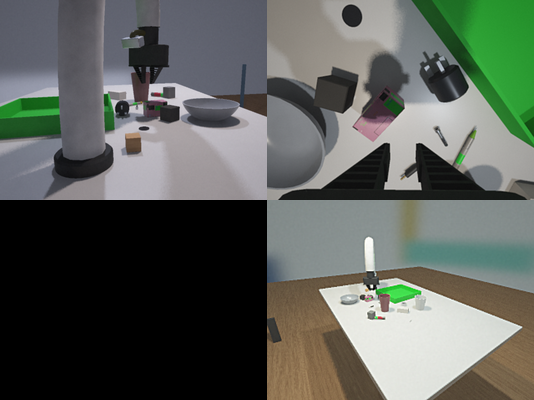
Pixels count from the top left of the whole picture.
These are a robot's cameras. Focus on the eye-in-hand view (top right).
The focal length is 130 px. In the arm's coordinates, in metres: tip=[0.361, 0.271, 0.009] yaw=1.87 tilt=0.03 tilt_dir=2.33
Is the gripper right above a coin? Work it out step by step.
Coin: at (352, 15)
Going straight down, the gripper lands at: (401, 113)
Gap right in the image ≈ -0.061 m
Gap up in the image ≈ 0.132 m
Image right, in the arm's axes = (cos(yaw), sin(yaw)) = (cos(1.87), sin(1.87)) = (-0.295, 0.956)
Image up, in the arm's axes = (-sin(yaw), cos(yaw)) = (-0.956, -0.295)
Move = gap right × image right + gap up × image up = -0.061 × (-0.295, 0.956) + 0.132 × (-0.956, -0.295) = (-0.108, -0.097) m
New position = tip + move = (0.361, 0.271) + (-0.108, -0.097) = (0.253, 0.174) m
Distance to move = √((-0.108)² + (-0.097)²) = 0.145 m
Lined up (within 0.02 m)? 0.145 ≥ 0.02, so no
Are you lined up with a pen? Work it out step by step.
Pen: at (464, 149)
Going straight down, the gripper lands at: (401, 113)
Gap right in the image ≈ 0.105 m
Gap up in the image ≈ -0.063 m
Image right, in the arm's axes = (cos(yaw), sin(yaw)) = (cos(1.87), sin(1.87)) = (-0.295, 0.956)
Image up, in the arm's axes = (-sin(yaw), cos(yaw)) = (-0.956, -0.295)
Move = gap right × image right + gap up × image up = 0.105 × (-0.295, 0.956) + (-0.063) × (-0.956, -0.295) = (0.029, 0.119) m
New position = tip + move = (0.361, 0.271) + (0.029, 0.119) = (0.390, 0.390) m
Distance to move = √(0.029² + 0.119²) = 0.122 m
Lined up (within 0.02 m)? 0.122 ≥ 0.02, so no
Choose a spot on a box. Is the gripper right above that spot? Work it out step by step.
Box: at (380, 114)
Going straight down, the gripper lands at: (401, 113)
Gap right in the image ≈ -0.026 m
Gap up in the image ≈ 0.015 m
Image right, in the arm's axes = (cos(yaw), sin(yaw)) = (cos(1.87), sin(1.87)) = (-0.295, 0.956)
Image up, in the arm's axes = (-sin(yaw), cos(yaw)) = (-0.956, -0.295)
Move = gap right × image right + gap up × image up = -0.026 × (-0.295, 0.956) + 0.015 × (-0.956, -0.295) = (-0.007, -0.029) m
New position = tip + move = (0.361, 0.271) + (-0.007, -0.029) = (0.354, 0.242) m
Distance to move = √((-0.007)² + (-0.029)²) = 0.030 m
Lined up (within 0.02 m)? 0.030 ≥ 0.02, so no
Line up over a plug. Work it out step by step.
Plug: at (446, 81)
Going straight down, the gripper lands at: (401, 113)
Gap right in the image ≈ 0.052 m
Gap up in the image ≈ 0.054 m
Image right, in the arm's axes = (cos(yaw), sin(yaw)) = (cos(1.87), sin(1.87)) = (-0.295, 0.956)
Image up, in the arm's axes = (-sin(yaw), cos(yaw)) = (-0.956, -0.295)
Move = gap right × image right + gap up × image up = 0.052 × (-0.295, 0.956) + 0.054 × (-0.956, -0.295) = (-0.067, 0.034) m
New position = tip + move = (0.361, 0.271) + (-0.067, 0.034) = (0.294, 0.305) m
Distance to move = √((-0.067)² + 0.034²) = 0.075 m
Lined up before moving (within 0.02 m)? 0.075 ≥ 0.02, so no
